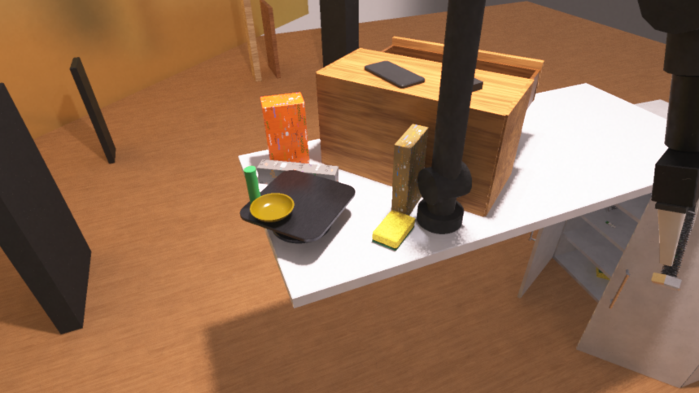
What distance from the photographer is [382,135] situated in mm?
956

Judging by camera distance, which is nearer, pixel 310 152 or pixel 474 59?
pixel 474 59

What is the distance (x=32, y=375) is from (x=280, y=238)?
144.9 cm

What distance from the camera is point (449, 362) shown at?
1659 mm

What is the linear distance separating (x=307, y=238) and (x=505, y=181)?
1.674 feet

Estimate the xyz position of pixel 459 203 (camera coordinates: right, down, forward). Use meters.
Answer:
(0.230, 0.015, 0.905)

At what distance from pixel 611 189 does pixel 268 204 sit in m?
0.778

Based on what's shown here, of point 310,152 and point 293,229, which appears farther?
point 310,152

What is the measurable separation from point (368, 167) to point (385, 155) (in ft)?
0.213

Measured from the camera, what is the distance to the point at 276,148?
3.387 ft

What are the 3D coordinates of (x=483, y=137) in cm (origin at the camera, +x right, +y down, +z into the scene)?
(25.7, -11.4, 82.6)

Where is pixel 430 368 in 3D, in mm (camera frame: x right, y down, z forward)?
(309, 654, 1641)

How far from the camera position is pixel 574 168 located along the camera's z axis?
1.069m

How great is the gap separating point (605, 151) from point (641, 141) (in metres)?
0.130

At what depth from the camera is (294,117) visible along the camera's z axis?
998mm

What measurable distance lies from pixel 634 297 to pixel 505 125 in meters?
1.046

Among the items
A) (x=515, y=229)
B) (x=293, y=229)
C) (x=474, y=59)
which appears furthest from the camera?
(x=515, y=229)

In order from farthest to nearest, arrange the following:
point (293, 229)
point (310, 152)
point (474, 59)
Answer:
1. point (310, 152)
2. point (293, 229)
3. point (474, 59)

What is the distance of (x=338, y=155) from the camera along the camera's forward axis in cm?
106.0

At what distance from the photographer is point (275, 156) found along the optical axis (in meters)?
1.044

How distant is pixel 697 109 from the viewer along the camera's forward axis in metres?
0.378

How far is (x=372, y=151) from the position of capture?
3.267 feet
